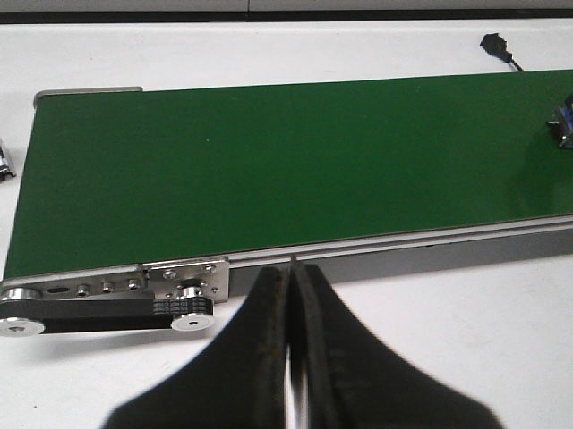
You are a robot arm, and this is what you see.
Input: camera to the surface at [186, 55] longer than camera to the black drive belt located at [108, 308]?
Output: Yes.
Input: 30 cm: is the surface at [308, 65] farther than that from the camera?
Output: Yes.
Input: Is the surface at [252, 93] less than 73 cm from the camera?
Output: Yes.
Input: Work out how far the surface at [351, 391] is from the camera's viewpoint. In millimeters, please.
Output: The camera is 64 mm from the surface at [351, 391].
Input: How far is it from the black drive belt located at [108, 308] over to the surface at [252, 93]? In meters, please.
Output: Approximately 0.196 m.
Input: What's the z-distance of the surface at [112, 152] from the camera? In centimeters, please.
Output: Around 31.4 cm.
